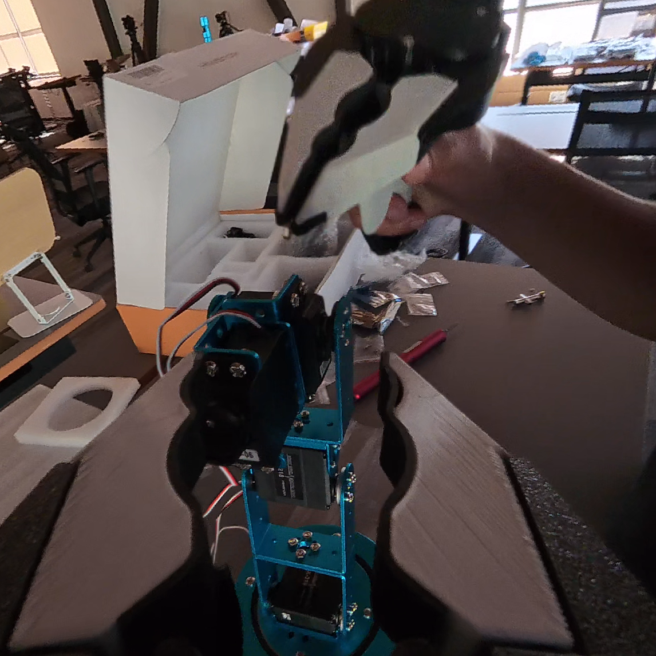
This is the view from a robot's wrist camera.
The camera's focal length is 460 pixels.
Estimate the camera's range to point (482,3).
259 mm
Find the distance between point (378,192) and the camera.
240 mm
If you measured straight from point (482,3) to point (48,301) with a ruler, what would you get?
1521 mm
What's the camera-distance offset of point (597,173) beyond point (364,187)?
2136 mm
